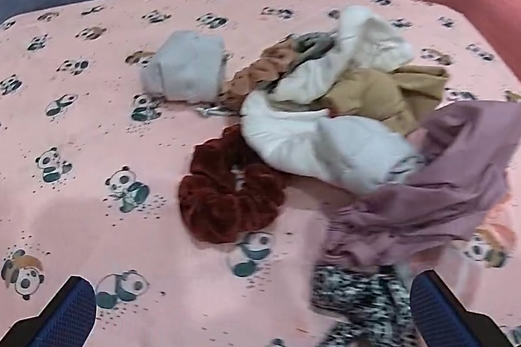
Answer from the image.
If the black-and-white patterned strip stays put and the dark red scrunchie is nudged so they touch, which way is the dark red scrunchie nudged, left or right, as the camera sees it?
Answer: right
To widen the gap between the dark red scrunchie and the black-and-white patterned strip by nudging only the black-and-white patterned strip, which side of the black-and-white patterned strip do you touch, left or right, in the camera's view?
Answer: left
